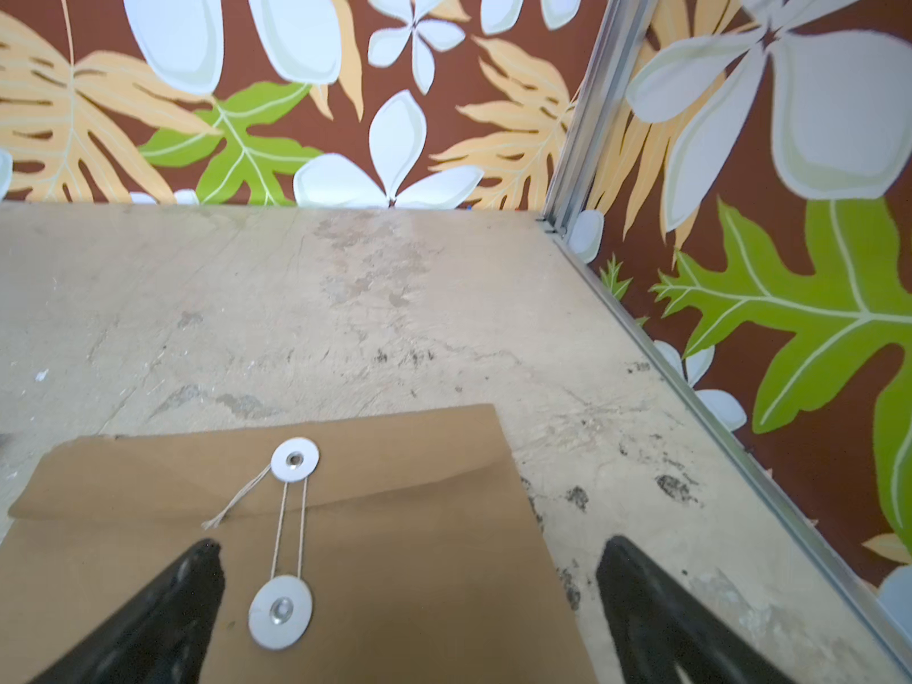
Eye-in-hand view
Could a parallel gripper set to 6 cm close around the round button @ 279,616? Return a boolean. true
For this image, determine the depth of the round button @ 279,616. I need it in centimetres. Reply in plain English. Measured from the camera, the round button @ 279,616 is 15.6 cm away.
